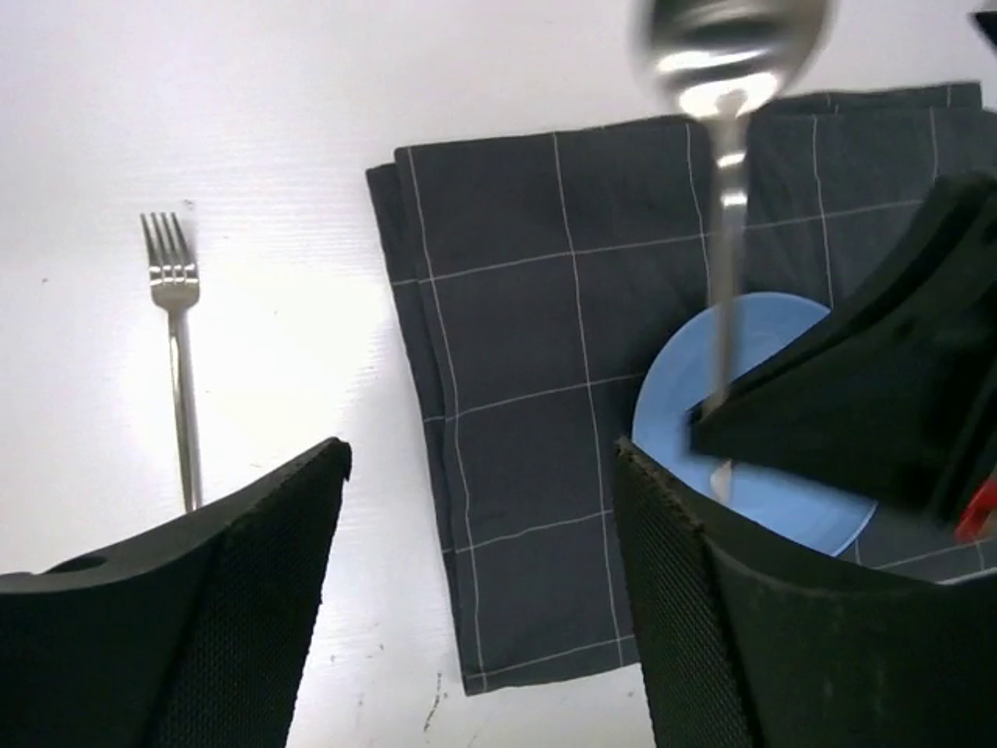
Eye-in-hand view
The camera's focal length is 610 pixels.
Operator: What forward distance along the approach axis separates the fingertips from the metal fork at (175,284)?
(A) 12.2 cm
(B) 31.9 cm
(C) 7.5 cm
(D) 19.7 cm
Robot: (D)
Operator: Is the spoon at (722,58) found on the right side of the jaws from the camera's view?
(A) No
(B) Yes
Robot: (B)
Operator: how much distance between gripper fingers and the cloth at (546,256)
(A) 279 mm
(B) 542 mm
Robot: (A)
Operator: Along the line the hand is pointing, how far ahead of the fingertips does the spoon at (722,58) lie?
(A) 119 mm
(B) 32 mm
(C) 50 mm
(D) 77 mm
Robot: (D)
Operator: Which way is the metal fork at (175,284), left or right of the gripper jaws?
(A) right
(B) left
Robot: (B)
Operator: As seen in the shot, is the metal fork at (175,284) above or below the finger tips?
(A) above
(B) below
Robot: (A)
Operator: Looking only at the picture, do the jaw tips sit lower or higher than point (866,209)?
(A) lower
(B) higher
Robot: (A)
